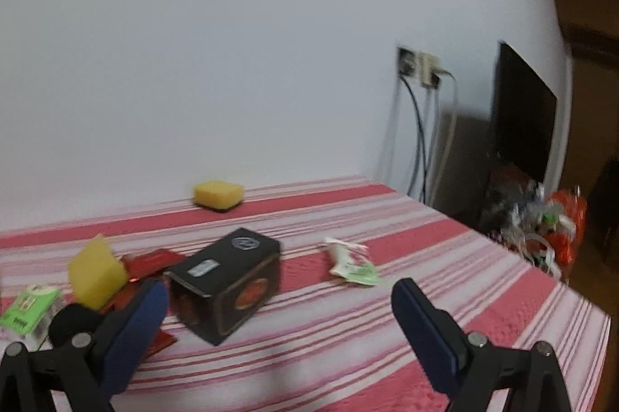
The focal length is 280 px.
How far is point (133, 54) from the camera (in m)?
0.321
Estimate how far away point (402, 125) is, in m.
0.588
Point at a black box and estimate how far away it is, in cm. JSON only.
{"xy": [222, 284], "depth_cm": 17.8}
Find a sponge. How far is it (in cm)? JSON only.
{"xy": [98, 274], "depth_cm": 19.9}
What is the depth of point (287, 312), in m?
0.221
